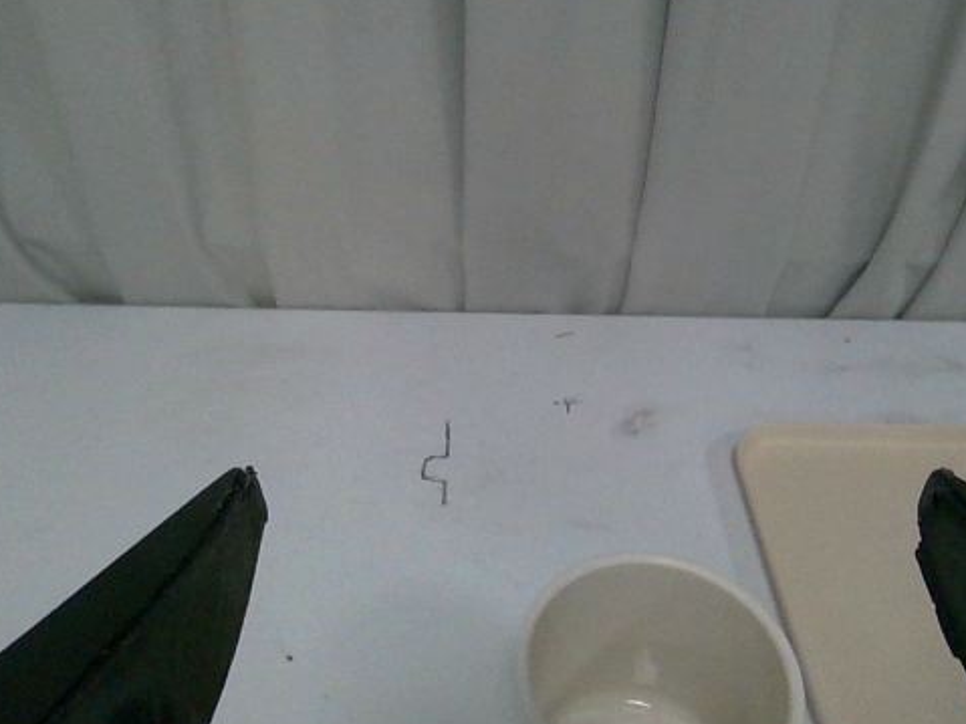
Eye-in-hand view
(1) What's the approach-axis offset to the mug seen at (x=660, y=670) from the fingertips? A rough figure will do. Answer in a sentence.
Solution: Only counting the approach direction, the mug seen at (x=660, y=670) is forward of the fingertip plane by 14 cm.
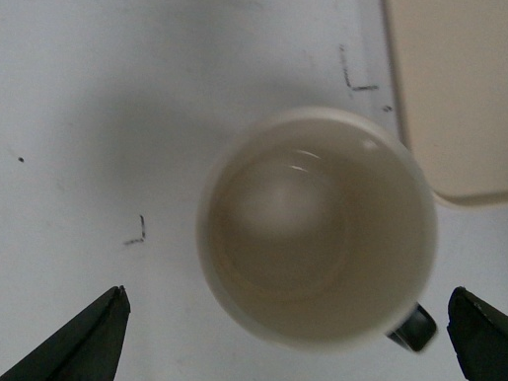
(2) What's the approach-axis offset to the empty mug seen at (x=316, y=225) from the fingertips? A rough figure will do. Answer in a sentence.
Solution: Only counting the approach direction, the empty mug seen at (x=316, y=225) is forward of the fingertip plane by 12 cm.
